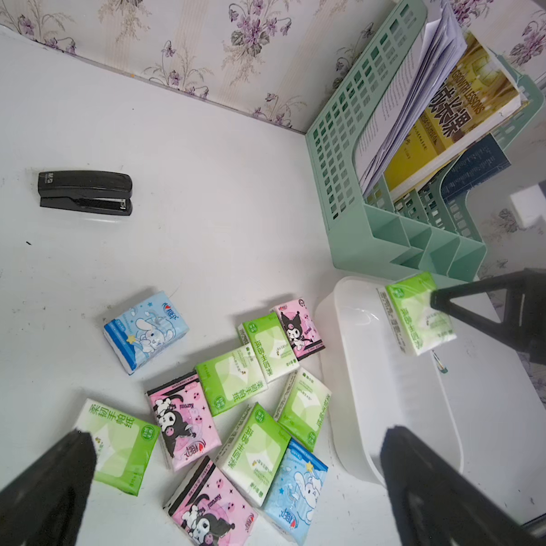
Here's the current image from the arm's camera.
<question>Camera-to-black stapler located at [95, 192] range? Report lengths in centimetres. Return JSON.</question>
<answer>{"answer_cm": 36.4}</answer>
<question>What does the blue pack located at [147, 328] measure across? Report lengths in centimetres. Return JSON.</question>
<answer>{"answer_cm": 7.5}</answer>
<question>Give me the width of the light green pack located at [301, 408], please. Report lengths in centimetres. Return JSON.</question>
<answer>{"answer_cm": 5.7}</answer>
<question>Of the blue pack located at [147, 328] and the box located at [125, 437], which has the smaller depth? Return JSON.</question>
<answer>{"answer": "box"}</answer>
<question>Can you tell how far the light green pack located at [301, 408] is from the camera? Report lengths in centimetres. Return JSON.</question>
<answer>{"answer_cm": 35.7}</answer>
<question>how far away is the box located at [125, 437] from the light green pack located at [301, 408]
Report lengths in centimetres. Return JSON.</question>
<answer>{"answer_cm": 19.3}</answer>
